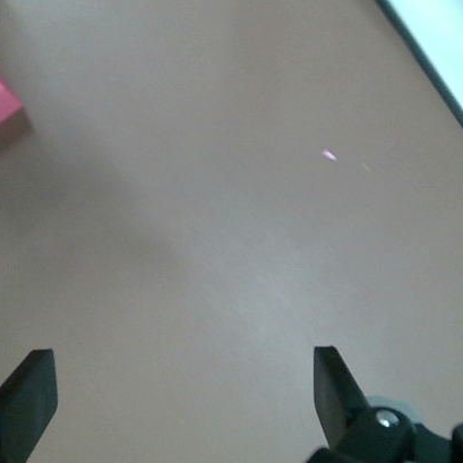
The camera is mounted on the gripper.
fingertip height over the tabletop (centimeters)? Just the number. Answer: 31.9
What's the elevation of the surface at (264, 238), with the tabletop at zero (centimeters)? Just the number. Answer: 0.0
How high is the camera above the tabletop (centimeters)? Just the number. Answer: 48.8
